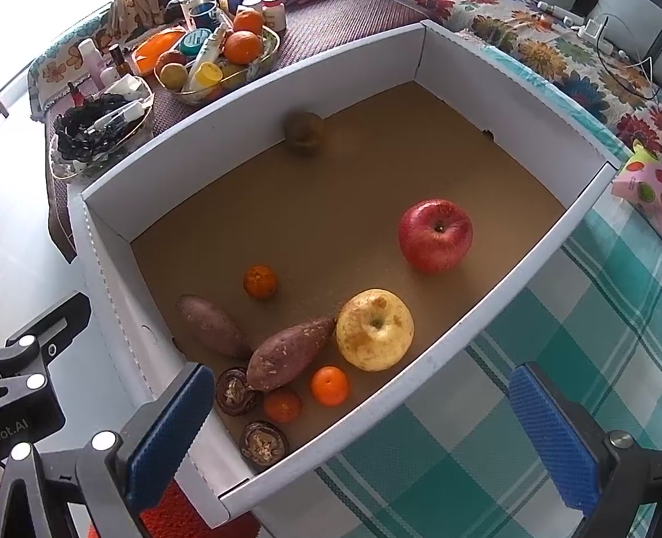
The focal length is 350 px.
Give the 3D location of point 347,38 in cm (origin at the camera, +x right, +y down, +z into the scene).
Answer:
(2.7, -50.2, 64.3)

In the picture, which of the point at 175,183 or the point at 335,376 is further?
the point at 175,183

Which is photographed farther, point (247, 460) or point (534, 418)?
point (247, 460)

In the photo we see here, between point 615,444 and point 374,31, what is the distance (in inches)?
33.00

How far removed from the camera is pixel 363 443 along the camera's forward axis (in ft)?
0.914

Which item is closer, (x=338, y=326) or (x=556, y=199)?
(x=338, y=326)

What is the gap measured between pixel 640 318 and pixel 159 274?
0.565 meters

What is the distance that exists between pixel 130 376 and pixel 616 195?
23.42 inches

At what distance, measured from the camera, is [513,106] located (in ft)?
1.119

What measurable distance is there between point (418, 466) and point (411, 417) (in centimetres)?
4.6

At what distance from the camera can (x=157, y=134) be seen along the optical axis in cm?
54.9

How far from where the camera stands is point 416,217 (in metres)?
0.301

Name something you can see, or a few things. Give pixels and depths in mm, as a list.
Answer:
- brownish fruit (304, 131): 373 mm
- white box (518, 282): 225 mm
- yellow apple (374, 336): 262 mm
- teal checked cloth (580, 364): 289 mm
- red apple (435, 236): 290 mm

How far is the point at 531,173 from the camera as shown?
37.6 centimetres

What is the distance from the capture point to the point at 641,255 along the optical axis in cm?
33.0

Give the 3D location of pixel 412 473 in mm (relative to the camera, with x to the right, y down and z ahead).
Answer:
(69, 181, 265)

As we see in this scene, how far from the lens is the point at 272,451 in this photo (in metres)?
0.253

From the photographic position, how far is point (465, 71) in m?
0.368
